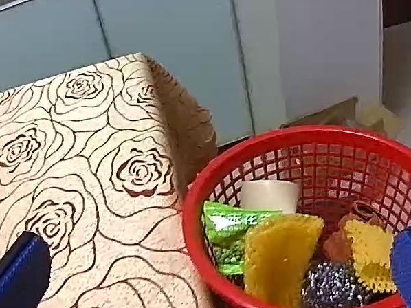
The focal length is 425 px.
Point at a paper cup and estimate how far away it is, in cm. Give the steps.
Pixel: (268, 196)
Edge pixels: (239, 192), (299, 198)
Apparent size = √((299 - 239)² + (198 - 192)²) = 60 px
True size ≈ 5.1 cm
Distance from the camera = focal length × true size / apparent size = 425 × 5.1 / 60 = 36.1 cm
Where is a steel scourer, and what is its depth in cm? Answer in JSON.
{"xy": [330, 285], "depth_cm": 28.3}
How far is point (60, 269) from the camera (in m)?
0.283
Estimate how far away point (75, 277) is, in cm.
27.4
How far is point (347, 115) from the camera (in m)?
1.153
